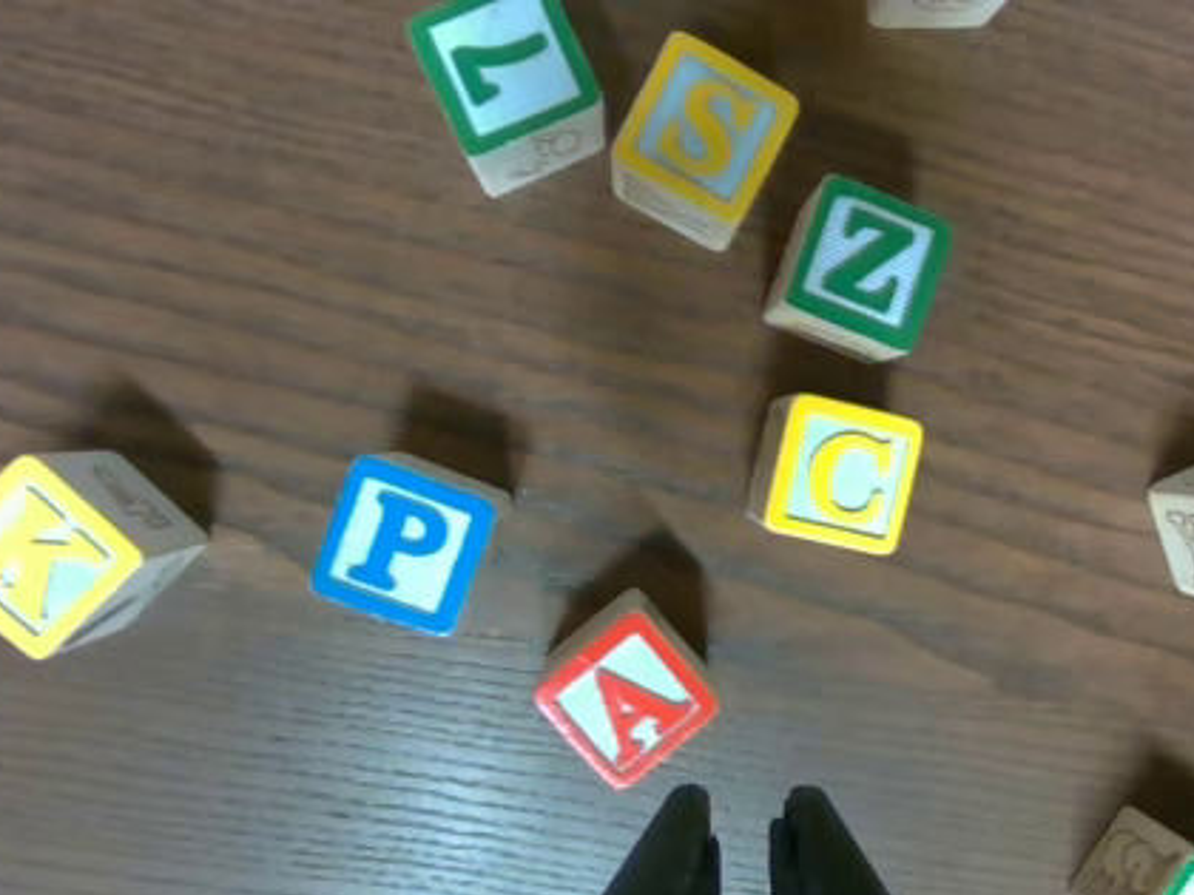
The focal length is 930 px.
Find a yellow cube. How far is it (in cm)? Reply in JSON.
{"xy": [840, 450], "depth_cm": 19.8}
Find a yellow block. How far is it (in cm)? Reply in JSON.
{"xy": [32, 558], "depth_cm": 17.9}
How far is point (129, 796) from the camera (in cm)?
21.4
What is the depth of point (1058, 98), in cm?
22.8
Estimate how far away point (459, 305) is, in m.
0.21
